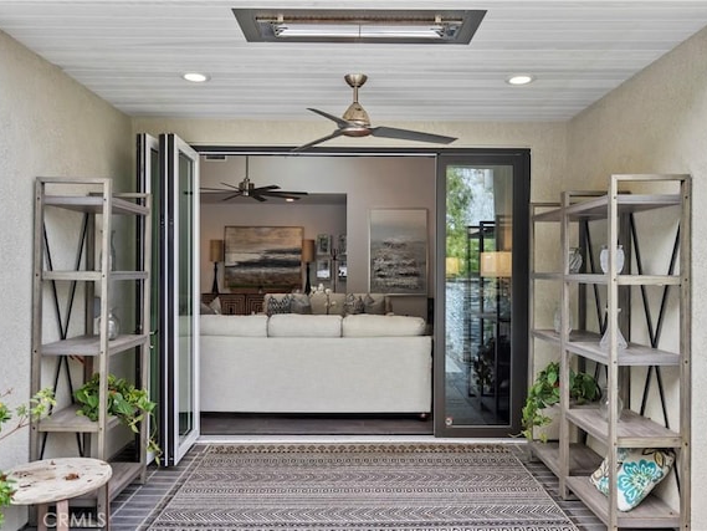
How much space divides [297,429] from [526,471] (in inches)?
72.7

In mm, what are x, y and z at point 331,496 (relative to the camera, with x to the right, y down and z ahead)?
(-130, 1341, 3424)

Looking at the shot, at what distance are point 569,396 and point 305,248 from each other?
6376mm

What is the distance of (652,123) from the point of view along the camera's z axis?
318 centimetres

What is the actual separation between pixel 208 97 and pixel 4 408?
242cm

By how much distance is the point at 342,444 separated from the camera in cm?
443

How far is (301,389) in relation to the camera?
5.00m

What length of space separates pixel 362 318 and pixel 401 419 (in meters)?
0.94

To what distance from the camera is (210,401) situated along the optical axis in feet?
16.4

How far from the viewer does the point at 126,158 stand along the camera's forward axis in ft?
14.3

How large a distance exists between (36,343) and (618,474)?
2997 millimetres

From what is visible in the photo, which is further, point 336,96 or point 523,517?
point 336,96

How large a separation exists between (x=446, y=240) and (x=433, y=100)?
114cm

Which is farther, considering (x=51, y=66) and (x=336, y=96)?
(x=336, y=96)

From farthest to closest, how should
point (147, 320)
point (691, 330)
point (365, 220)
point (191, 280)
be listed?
point (365, 220)
point (191, 280)
point (147, 320)
point (691, 330)

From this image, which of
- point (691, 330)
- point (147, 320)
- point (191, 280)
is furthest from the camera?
point (191, 280)

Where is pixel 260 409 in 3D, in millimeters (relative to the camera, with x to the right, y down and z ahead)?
(-792, 1225, 5016)

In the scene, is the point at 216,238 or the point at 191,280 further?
the point at 216,238

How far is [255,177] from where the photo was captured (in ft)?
29.0

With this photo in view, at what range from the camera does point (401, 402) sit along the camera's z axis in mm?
4988

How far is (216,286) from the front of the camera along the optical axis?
967cm

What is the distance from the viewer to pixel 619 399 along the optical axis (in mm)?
3284

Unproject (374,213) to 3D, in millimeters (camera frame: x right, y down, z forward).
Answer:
(322, -797, 9007)
